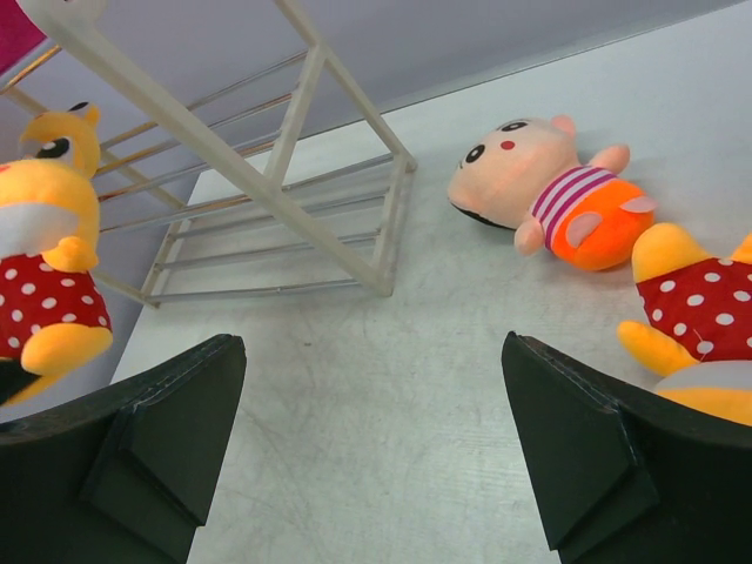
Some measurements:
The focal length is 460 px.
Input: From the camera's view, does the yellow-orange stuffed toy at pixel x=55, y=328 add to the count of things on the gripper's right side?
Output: no
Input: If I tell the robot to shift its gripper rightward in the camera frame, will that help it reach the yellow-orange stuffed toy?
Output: no
